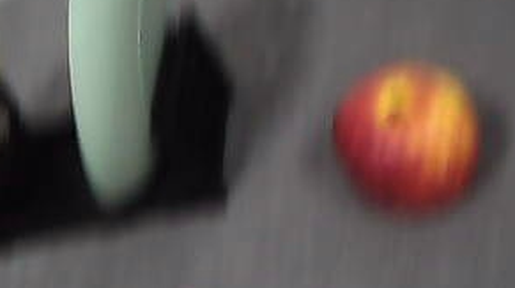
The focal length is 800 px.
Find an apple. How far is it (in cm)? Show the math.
Position in the image: (404, 128)
Endpoints: (348, 169), (473, 106)
Size in pixels = sqrt((473 - 348)**2 + (169 - 106)**2) = 140 px
True size ~ 7.0 cm
Distance = focal length * true size / size in pixels = 800 * 7.0 / 140 = 40.0 cm
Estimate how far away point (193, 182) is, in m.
0.492
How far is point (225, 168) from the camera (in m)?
0.528
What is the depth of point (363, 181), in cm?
42.0
